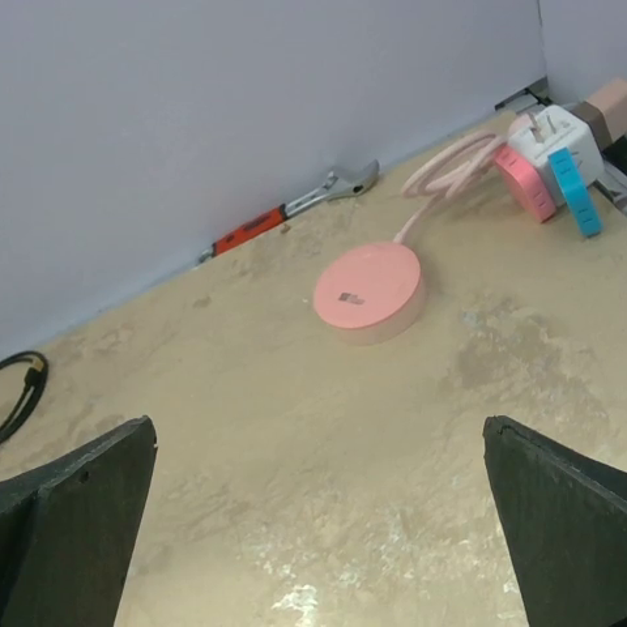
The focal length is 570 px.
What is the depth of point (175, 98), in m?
0.598
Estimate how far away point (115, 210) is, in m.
0.668
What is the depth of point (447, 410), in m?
0.428
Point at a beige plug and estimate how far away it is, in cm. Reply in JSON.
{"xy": [614, 102], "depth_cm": 46.3}
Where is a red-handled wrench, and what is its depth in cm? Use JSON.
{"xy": [291, 209], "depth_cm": 67.1}
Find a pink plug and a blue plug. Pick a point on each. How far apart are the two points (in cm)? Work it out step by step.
Pink plug: pixel (520, 183), depth ≈ 46.2 cm
Blue plug: pixel (579, 196), depth ≈ 43.5 cm
Difference in the image plane ≈ 4.0 cm
Depth difference = 46.2 − 43.5 = 2.7 cm
Straight-line distance = √(difference in the image plane² + depth difference²) = √(4.0² + 2.7²) = 4.8 cm
